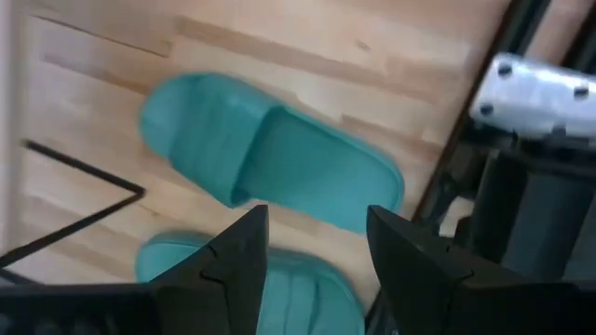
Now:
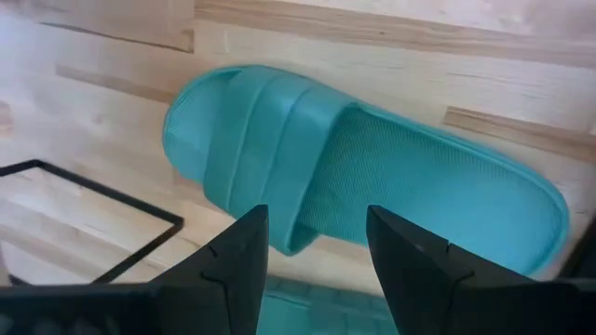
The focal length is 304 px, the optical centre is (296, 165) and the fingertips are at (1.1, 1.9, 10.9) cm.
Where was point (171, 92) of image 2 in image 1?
[149, 86]
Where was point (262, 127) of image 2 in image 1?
[218, 115]
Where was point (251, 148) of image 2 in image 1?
[207, 131]
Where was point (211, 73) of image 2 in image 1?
[183, 75]
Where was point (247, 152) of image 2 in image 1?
[205, 134]
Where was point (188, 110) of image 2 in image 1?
[162, 100]
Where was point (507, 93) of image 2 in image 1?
[377, 109]
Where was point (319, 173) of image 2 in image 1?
[254, 151]
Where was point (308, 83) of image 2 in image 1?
[251, 89]
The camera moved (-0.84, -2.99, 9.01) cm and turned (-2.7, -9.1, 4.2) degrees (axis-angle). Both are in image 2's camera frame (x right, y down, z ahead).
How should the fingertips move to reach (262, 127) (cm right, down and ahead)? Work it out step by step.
In image 1: (218, 115)
Lens distortion: small
Corrected for the turn = (218, 115) rotated by (2.7, 9.1, -4.2) degrees = (264, 106)
Disparity in y = 106 − 127 = -21 px
Pixels from centre = 106 − 165 = -59 px
Depth = (focal length × move down − pixels from centre × move ahead) / disparity = (304 × (-2.99) − (-59) × 9.01) / (-21) = (-908.96 − (-531.59)) / (-21) = -377.37 / (-21) = 18.0 cm
Right of the camera = (x − centre x) × depth / focal length = (262 − 296) × 18.0 / 304 = -2.0 cm
Down from the camera = (y − centre y) × depth / focal length = (127 − 165) × 18.0 / 304 = -2.2 cm
Offset = (right, down, depth) − fingertips = (-2.0, -2.2, 18.0) − (1.1, 1.9, 10.9) = (-3.1, -4.1, 7.1) cm
Between the fingers? no
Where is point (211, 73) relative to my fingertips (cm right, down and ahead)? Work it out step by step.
In image 1: (183, 75)
Lens distortion: small, but the parallax is too slight for a reliable depth
Depth by eye ≈ 21.6 cm
Right of the camera = (x − centre x) × depth / focal length = (211 − 296) × 21.6 / 304 = -6.0 cm
Down from the camera = (y − centre y) × depth / focal length = (73 − 165) × 21.6 / 304 = -6.5 cm
Offset = (right, down, depth) − fingertips = (-6.0, -6.5, 21.6) − (1.1, 1.9, 10.9) = (-7.1, -8.4, 10.7) cm
Between the fingers? no
